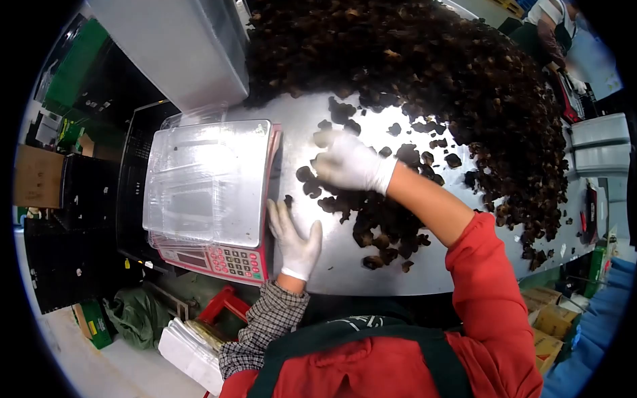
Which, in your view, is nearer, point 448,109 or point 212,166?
point 212,166

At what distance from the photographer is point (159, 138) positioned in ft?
1.091

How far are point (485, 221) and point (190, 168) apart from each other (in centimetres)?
49.5

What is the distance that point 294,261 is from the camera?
349 mm

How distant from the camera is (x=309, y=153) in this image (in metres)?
0.431

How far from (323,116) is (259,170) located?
0.676ft

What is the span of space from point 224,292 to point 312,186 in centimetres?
111.6

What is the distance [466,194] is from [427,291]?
9.88 inches

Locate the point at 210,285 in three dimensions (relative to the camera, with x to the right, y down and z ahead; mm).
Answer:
(-819, 649, 1307)

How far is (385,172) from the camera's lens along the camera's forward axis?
286mm

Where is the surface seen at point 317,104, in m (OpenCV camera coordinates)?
(-0.004, -0.218, 0.441)

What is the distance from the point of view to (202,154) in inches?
13.21

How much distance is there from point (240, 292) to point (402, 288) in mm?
1072

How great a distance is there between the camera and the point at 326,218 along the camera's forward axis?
0.415 metres

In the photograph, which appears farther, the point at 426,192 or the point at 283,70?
the point at 283,70

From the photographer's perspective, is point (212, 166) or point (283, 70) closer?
point (212, 166)

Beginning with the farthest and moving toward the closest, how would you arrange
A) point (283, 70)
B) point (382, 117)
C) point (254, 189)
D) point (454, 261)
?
point (382, 117) > point (283, 70) > point (254, 189) > point (454, 261)

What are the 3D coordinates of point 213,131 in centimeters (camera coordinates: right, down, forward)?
(-19.7, -12.5, 33.5)

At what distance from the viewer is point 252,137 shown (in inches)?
13.01

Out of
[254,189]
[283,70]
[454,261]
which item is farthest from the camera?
[283,70]

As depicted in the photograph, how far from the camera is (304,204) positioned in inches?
16.50

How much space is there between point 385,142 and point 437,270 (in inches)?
12.22

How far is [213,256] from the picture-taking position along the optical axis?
366 mm
